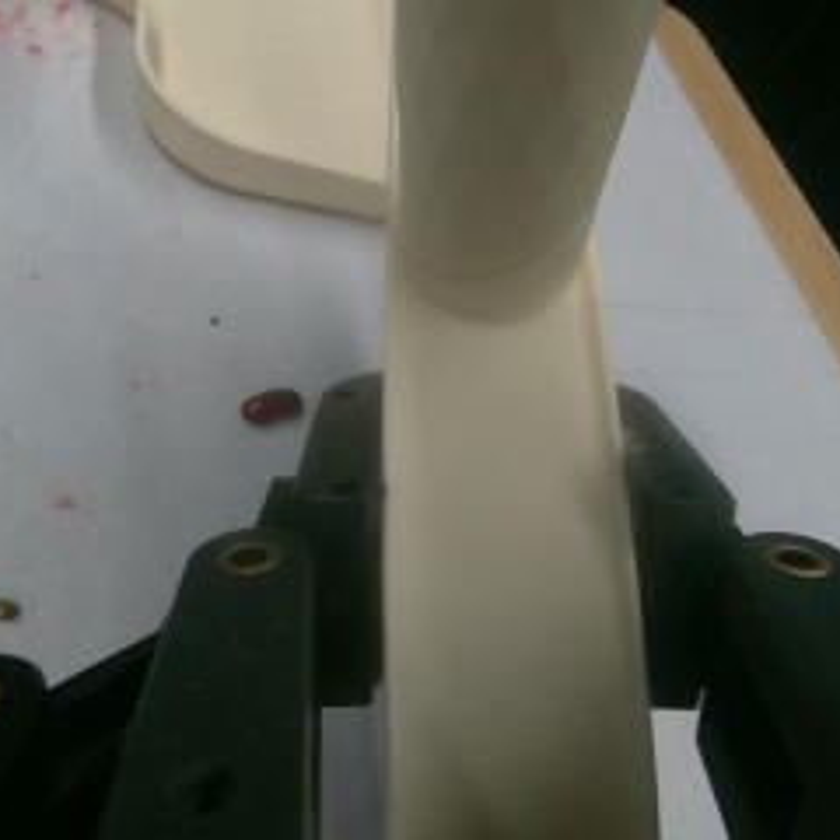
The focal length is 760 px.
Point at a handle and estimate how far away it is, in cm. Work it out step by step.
Location: (502, 435)
Opposite edges: (383, 419), (617, 420)
Apparent span = √((617 − 383)² + (420 − 419)²) = 234 px
Physical span ≈ 2.7 cm
Distance = focal length × physical span ÷ apparent span = 760 × 2.7 ÷ 234 = 8.8 cm
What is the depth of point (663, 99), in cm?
38.4
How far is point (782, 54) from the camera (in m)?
1.19
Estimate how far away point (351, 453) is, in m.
0.09
